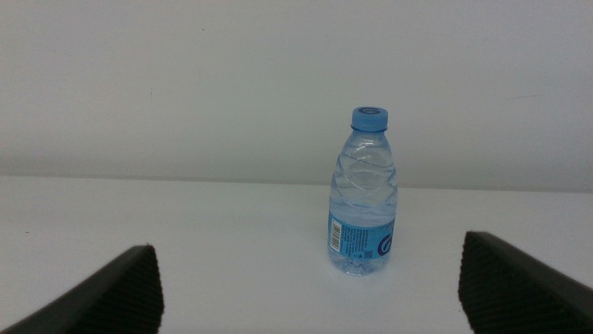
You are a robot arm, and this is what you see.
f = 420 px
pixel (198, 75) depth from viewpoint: 24 inches
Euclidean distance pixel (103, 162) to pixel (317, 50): 15 inches
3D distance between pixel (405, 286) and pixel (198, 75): 16 inches
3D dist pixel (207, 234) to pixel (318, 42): 12 inches
